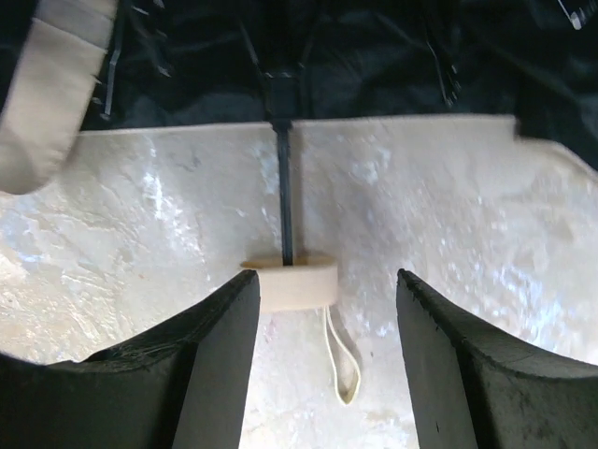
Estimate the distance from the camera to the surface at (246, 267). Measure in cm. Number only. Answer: 23.4
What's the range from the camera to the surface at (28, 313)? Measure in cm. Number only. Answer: 24.8
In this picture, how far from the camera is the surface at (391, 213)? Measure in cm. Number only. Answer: 23.2
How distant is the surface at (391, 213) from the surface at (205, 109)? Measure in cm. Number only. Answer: 11.9
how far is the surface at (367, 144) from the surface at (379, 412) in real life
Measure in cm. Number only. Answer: 16.5
